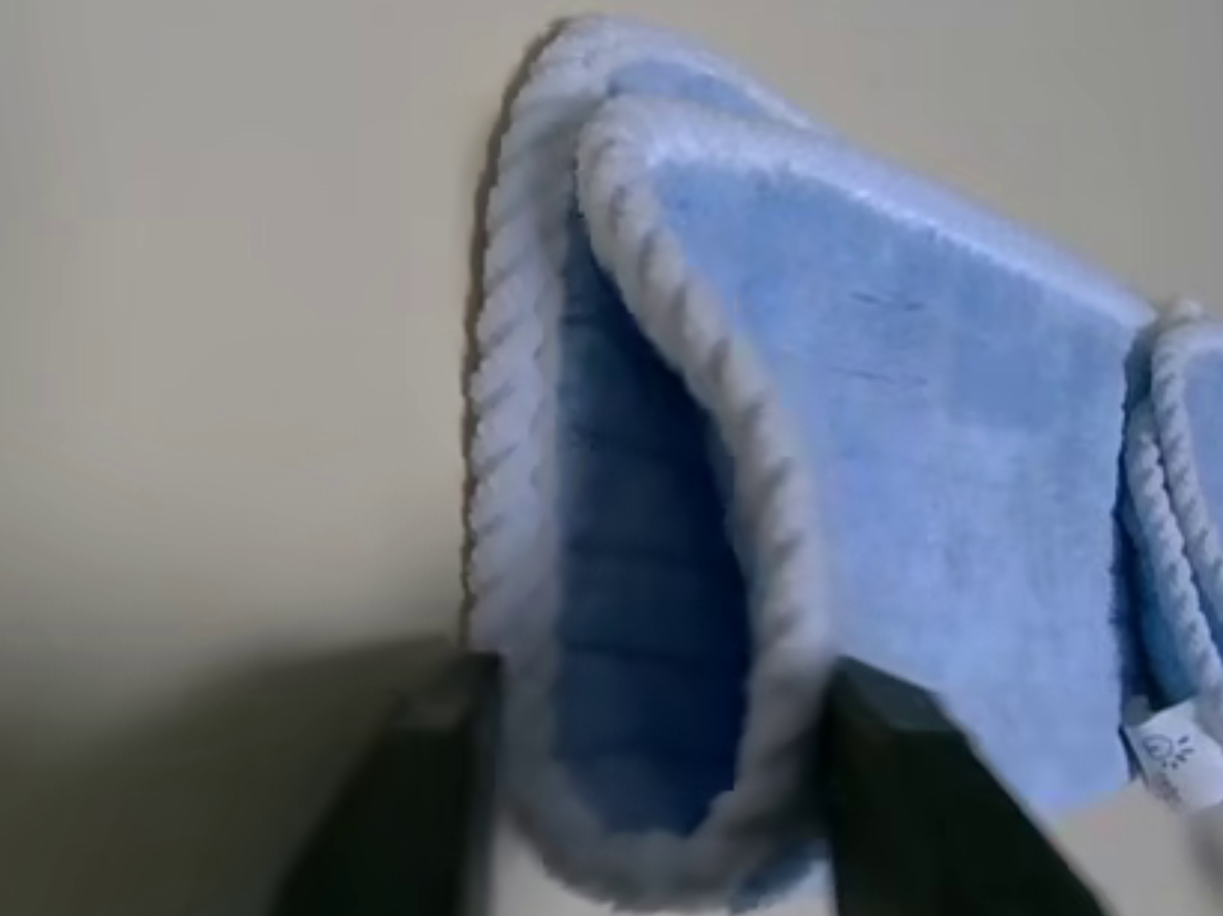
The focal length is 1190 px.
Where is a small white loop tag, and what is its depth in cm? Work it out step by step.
Pixel: (1176, 759)
Edge pixels: (1146, 716), (1217, 805)
Apparent span = √((1217 − 1146)² + (805 − 716)²) = 114 px
True span ≈ 2.4 cm
Distance = focal length × true span / apparent span = 1190 × 2.4 / 114 = 25.1 cm
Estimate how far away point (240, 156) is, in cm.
11.9
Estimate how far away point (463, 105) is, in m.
0.139
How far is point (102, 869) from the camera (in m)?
0.108
